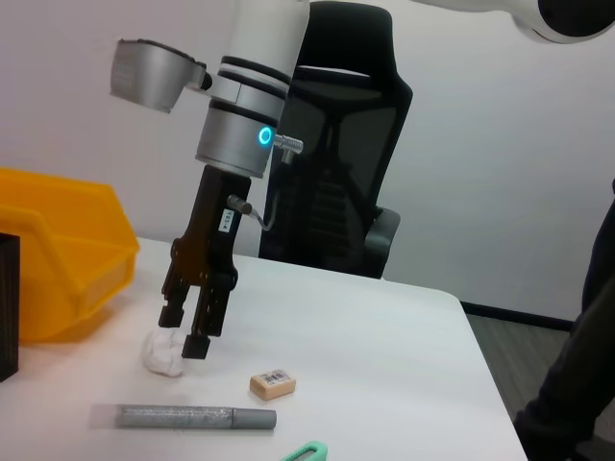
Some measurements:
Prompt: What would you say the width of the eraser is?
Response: 21 mm

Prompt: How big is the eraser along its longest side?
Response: 36 mm

